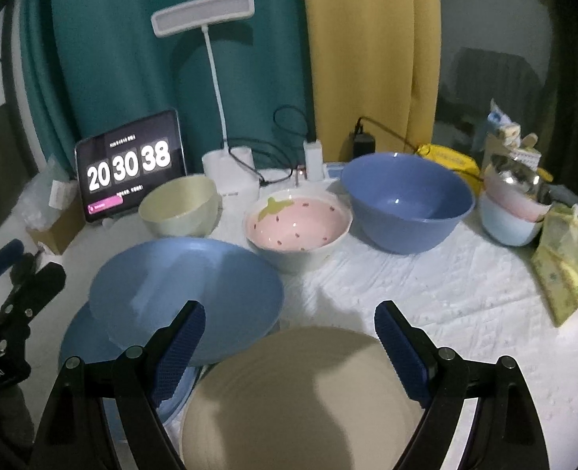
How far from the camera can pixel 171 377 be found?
7.0cm

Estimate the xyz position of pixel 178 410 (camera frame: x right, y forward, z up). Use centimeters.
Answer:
(-8.9, 14.3, -14.1)

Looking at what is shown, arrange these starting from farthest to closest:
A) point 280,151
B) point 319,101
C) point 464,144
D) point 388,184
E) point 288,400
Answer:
point 464,144 → point 280,151 → point 319,101 → point 388,184 → point 288,400

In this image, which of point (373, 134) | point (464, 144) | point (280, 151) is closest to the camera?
point (373, 134)

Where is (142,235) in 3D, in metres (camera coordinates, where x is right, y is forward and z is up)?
(-0.244, 0.354, -0.001)

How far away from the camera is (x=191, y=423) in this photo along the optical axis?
13.3cm

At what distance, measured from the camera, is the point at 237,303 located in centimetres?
22.8

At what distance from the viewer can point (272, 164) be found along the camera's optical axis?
0.47 m

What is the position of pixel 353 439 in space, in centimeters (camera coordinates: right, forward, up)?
(4.9, 13.1, -15.5)

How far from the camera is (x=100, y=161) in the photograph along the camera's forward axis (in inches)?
14.21

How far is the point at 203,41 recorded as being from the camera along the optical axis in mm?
286

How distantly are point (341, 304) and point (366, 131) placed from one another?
1.008 feet

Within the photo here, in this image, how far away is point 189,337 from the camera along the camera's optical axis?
0.09m

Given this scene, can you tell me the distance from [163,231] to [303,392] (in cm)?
24.4

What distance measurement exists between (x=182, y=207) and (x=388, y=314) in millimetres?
359

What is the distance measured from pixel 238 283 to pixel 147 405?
199 mm

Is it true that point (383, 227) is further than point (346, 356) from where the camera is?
Yes

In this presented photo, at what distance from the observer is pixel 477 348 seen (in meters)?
0.17

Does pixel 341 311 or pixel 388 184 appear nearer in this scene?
pixel 341 311

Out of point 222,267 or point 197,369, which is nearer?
point 197,369

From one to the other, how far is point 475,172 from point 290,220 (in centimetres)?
33.3

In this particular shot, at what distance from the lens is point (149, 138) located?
0.38 meters

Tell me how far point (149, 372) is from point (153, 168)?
42.7 centimetres
